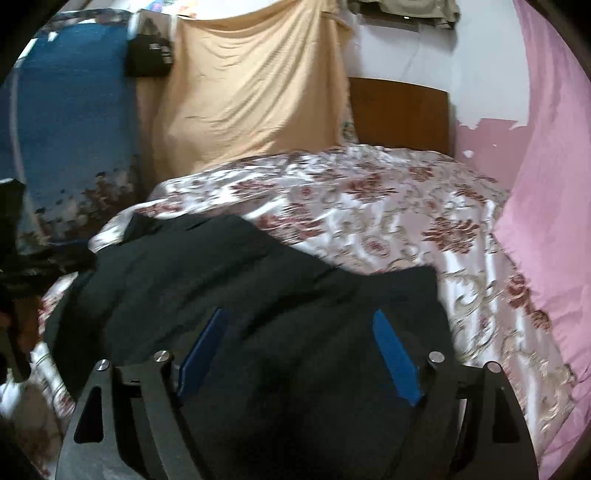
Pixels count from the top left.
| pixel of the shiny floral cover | (387, 207) |
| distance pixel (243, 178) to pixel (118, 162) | 77.6 centimeters. |
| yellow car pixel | No yellow car in this image. |
